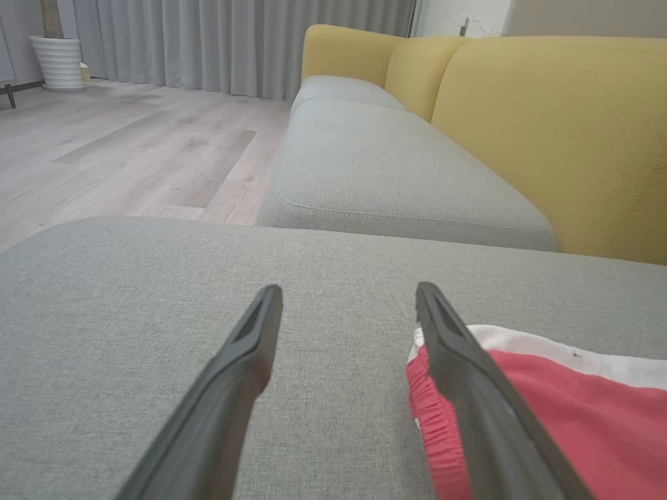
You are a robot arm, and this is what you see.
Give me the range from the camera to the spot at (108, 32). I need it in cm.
Its depth is about 317.4 cm.
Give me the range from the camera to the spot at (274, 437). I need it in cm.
Its depth is about 18.3 cm.
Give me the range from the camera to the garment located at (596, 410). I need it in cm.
Its depth is about 16.7 cm.
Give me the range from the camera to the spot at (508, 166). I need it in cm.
Its depth is about 86.5 cm.
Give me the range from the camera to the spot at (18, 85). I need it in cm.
Its depth is about 248.4 cm.
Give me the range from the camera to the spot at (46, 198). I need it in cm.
Its depth is about 117.3 cm.
